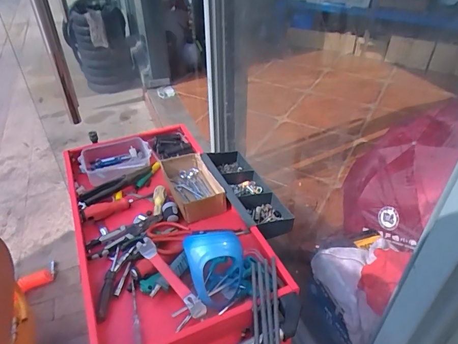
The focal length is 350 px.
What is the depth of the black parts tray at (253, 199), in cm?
90.3
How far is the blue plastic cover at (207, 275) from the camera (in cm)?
64.9
